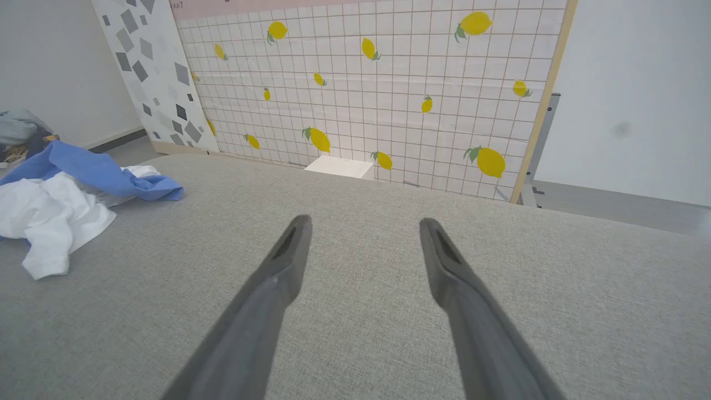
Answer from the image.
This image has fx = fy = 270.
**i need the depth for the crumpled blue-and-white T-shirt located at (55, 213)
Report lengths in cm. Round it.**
31 centimetres

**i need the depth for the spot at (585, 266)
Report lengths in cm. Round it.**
26 centimetres

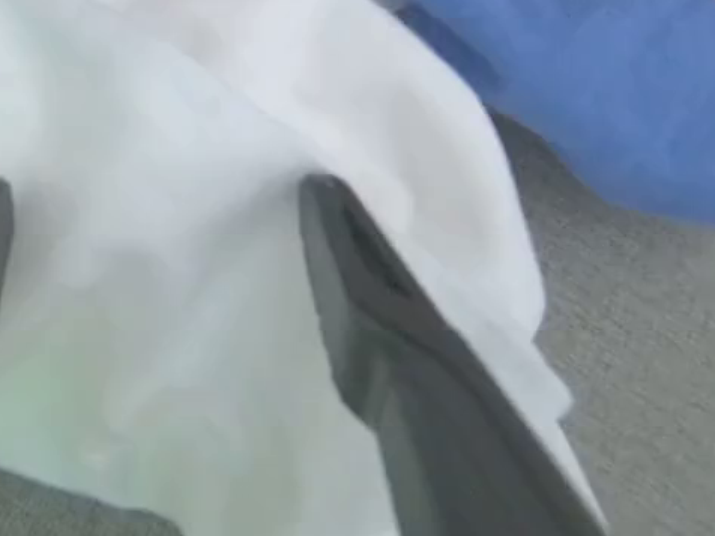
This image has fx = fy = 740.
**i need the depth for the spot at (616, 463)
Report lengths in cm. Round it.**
20 centimetres

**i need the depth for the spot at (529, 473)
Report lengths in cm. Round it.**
8 centimetres

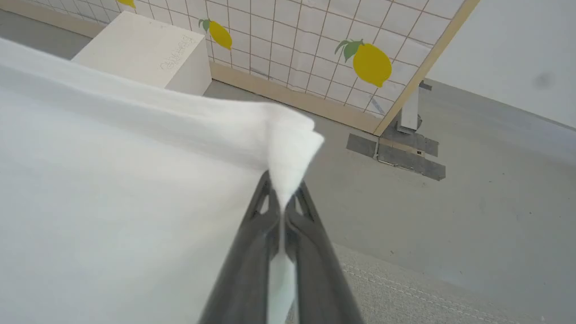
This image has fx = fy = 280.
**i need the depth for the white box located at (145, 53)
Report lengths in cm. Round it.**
58 centimetres

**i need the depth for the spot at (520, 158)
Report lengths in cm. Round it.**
79 centimetres

